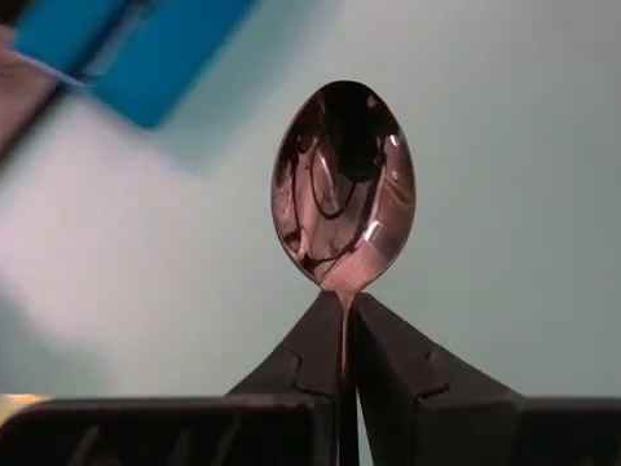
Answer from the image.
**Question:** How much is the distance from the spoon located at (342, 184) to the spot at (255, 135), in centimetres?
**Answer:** Roughly 20.9 centimetres.

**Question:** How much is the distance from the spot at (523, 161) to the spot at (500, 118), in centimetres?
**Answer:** Roughly 3.2 centimetres.

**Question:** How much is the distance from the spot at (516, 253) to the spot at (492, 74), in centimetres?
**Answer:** Roughly 11.9 centimetres.

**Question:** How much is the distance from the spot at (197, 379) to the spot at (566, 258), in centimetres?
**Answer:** Roughly 20.8 centimetres.

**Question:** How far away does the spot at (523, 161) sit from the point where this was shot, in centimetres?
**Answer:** Roughly 23.1 centimetres.

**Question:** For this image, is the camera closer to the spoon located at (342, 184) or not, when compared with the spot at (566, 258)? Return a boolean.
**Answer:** True

